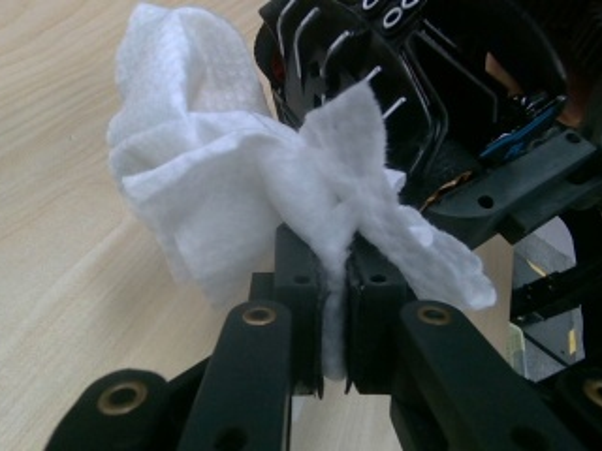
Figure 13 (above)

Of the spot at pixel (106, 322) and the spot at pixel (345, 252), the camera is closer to the spot at pixel (345, 252).
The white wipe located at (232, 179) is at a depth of 98 millimetres.
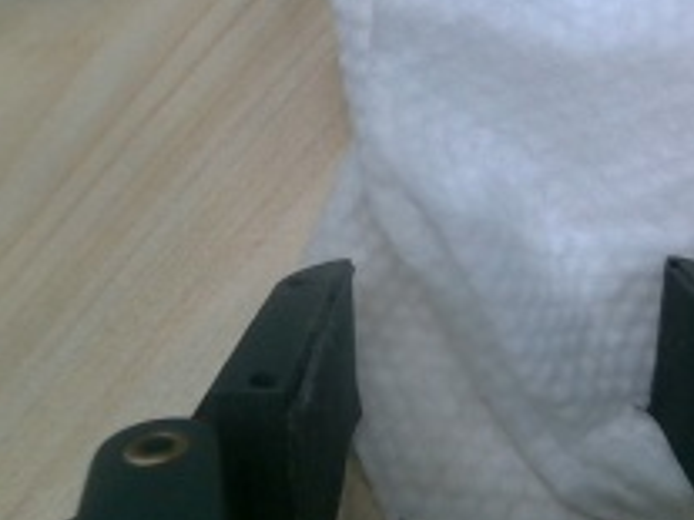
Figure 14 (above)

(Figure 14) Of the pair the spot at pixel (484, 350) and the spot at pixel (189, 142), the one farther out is the spot at pixel (189, 142).
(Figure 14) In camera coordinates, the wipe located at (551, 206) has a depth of 98 millimetres.
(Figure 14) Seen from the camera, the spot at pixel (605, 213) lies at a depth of 98 millimetres.
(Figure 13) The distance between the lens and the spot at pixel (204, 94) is 111 millimetres.
